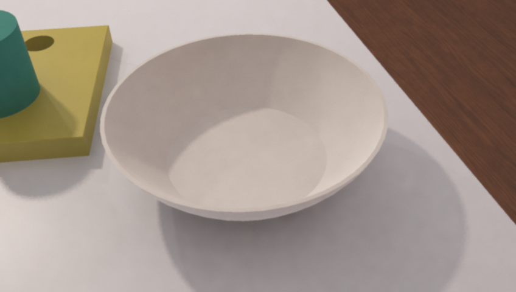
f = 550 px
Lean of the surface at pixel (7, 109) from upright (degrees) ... 0
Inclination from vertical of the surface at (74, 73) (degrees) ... 90
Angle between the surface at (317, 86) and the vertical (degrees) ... 39
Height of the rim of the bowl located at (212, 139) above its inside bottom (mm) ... 35
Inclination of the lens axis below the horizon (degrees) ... 42
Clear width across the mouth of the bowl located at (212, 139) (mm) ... 141
